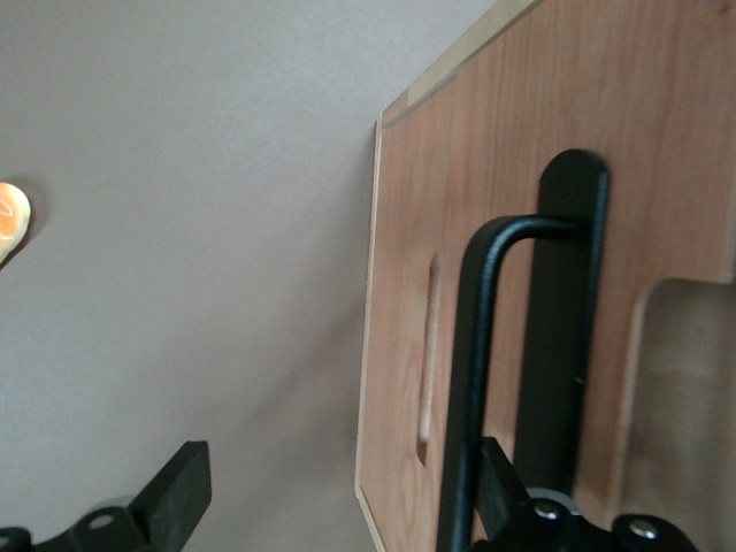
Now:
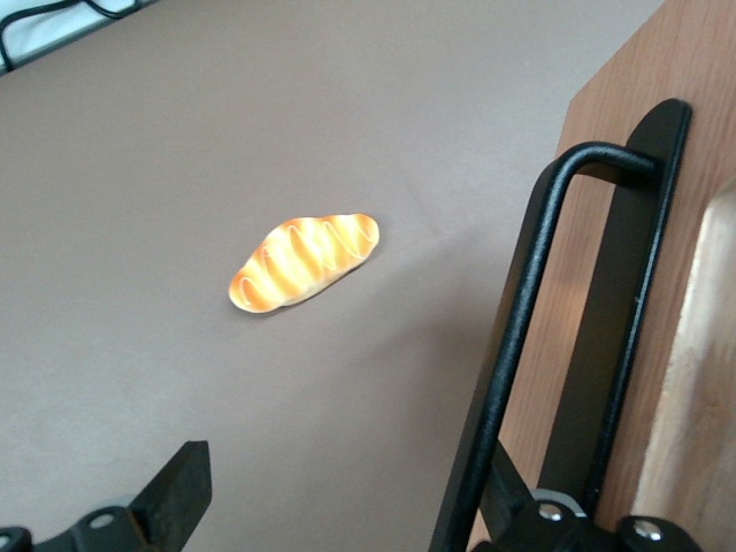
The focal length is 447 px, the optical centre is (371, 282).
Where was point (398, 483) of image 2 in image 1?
[154, 455]
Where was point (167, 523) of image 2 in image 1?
on the gripper
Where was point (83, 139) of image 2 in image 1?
out of view
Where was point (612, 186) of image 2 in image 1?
moved
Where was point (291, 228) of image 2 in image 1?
out of view
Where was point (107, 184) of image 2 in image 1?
out of view
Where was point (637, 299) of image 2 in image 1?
moved
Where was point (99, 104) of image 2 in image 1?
out of view
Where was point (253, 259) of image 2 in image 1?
out of view
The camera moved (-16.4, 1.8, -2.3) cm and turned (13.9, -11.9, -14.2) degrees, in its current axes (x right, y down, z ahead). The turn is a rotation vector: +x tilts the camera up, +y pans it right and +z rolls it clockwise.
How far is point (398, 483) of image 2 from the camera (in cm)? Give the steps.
Same point in image 1: (154, 455)
Lens distortion: small
Corrected for the turn = (154, 455) rotated by (-13.9, 11.9, 14.2) degrees = (193, 519)
Disparity in x = 193 - 398 = -205 px
Pixels from centre = 193 - 371 = -178 px
Depth = (focal length × move right - pixels from centre × move ahead) / disparity = (447 × (-16.4) - (-178) × (-2.3)) / (-205) = (-7330.8 - 409.4) / (-205) = -7740.2 / (-205) = 37.8 cm
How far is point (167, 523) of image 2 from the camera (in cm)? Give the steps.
Same point in image 1: it moves with the camera, so can't triangulate
Depth by eye ≈ 11.6 cm
